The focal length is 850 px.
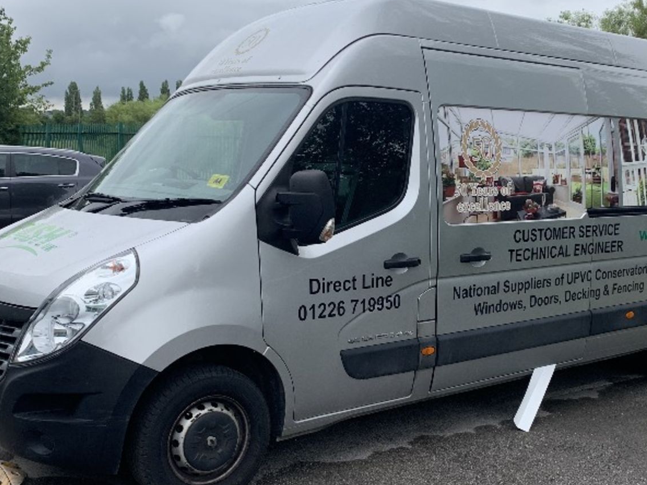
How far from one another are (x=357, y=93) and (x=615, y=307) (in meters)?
2.63

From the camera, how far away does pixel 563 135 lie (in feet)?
17.9

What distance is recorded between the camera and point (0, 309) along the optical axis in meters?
4.03

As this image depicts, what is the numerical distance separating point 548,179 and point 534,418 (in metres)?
1.57

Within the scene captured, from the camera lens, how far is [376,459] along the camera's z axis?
4854 millimetres

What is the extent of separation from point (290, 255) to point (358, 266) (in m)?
0.42

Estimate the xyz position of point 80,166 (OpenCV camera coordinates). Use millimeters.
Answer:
(-3855, -1194, 13986)

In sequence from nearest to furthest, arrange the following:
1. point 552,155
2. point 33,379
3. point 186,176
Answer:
point 33,379 → point 186,176 → point 552,155

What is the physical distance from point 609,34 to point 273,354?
3629mm

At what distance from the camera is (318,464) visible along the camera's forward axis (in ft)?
15.6

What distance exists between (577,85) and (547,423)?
2.26 metres

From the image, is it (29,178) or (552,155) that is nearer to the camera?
(552,155)

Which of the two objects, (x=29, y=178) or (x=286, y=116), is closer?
(x=286, y=116)

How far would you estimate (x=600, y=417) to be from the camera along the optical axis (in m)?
5.66

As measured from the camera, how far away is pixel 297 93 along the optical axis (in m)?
4.45

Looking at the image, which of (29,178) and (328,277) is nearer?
(328,277)

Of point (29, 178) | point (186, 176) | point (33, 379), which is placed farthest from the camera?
point (29, 178)

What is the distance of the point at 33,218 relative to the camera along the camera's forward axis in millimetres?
4993

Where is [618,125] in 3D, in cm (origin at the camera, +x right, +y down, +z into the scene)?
(205, -82, 582)

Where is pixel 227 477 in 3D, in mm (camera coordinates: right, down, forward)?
(-470, 1163, 4189)

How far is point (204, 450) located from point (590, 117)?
3.36 meters

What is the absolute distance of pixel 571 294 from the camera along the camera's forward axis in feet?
18.2

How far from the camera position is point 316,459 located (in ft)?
15.9
